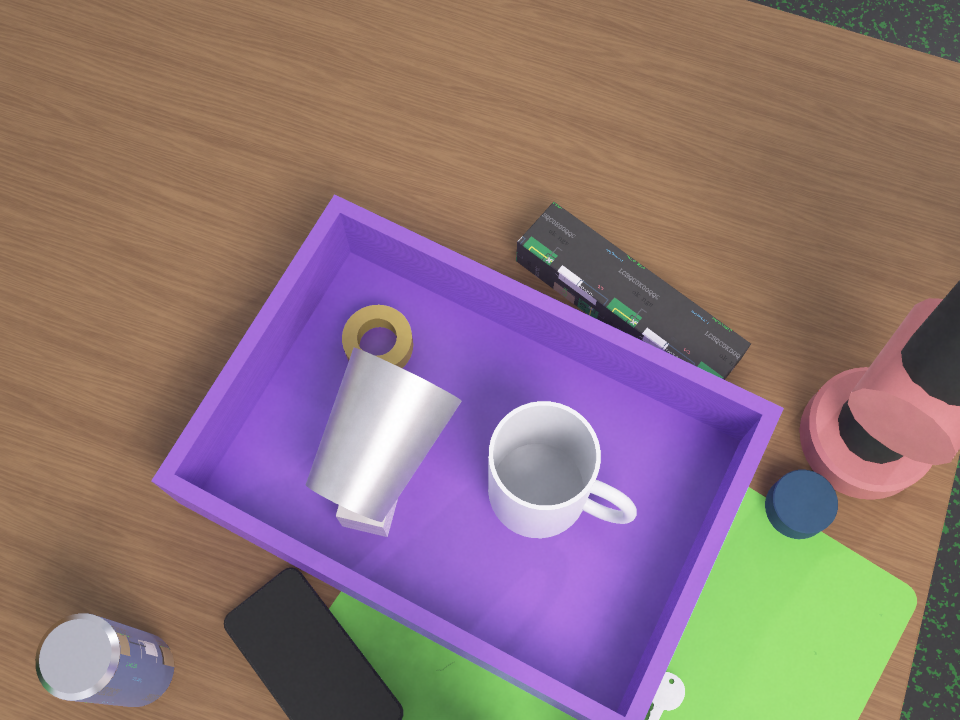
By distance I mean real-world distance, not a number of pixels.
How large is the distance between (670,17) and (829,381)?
0.38 m

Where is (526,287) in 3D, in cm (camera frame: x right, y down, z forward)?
(3.5, -5.5, 81.6)

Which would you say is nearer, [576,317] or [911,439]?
[911,439]

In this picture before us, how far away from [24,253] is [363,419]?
0.38 metres

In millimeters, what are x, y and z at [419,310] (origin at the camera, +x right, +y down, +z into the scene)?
(-50, -41, 888)

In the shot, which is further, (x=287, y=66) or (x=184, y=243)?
(x=287, y=66)

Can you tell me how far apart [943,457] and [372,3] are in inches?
25.10

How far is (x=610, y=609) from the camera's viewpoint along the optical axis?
805mm

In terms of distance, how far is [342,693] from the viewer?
2.562 ft

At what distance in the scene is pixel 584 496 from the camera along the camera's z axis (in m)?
0.74

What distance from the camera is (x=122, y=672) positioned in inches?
26.88

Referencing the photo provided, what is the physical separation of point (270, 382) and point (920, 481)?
522 millimetres

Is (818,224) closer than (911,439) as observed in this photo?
No

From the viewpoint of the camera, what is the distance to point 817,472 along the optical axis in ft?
2.74

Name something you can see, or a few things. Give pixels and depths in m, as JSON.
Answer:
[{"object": "mug", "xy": [548, 472], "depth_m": 0.837}]

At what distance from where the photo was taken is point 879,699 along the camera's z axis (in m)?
0.79

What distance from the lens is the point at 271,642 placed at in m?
0.79

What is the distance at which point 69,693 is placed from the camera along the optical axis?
662 millimetres
